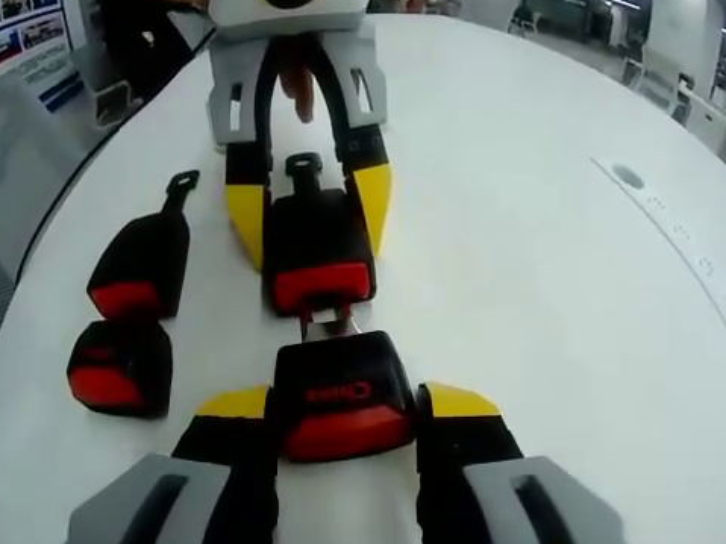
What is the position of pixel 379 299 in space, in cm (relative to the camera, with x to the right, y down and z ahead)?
(0.8, 1.4, 16.0)

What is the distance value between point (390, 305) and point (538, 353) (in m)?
0.08

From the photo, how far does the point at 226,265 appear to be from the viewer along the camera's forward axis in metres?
0.18

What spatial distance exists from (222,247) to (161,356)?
85 millimetres

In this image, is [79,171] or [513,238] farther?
[79,171]

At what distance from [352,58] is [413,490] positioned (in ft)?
0.66

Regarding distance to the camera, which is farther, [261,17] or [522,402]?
[522,402]

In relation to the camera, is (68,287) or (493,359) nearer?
(493,359)

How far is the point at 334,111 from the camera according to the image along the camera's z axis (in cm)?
15.6

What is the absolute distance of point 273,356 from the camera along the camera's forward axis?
0.14 metres

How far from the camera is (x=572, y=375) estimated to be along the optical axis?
0.426 ft

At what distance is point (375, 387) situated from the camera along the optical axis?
10.6cm

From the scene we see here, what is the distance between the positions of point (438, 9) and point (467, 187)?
474.2 cm

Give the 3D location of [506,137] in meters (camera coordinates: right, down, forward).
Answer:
(0.138, -0.124, 0.260)

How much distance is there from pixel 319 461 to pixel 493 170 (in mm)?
226

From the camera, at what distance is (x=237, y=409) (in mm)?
85

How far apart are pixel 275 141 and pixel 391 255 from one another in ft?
0.55

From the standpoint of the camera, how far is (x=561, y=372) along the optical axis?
0.13m

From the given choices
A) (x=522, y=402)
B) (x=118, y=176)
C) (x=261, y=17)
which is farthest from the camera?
(x=118, y=176)

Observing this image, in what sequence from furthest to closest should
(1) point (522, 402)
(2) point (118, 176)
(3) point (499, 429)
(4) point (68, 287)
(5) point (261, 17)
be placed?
(2) point (118, 176)
(4) point (68, 287)
(1) point (522, 402)
(5) point (261, 17)
(3) point (499, 429)

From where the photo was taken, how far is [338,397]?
0.10 metres

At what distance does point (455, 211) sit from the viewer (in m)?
0.20

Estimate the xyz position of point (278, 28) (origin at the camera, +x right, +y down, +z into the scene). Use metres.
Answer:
(-0.038, -0.115, 0.114)
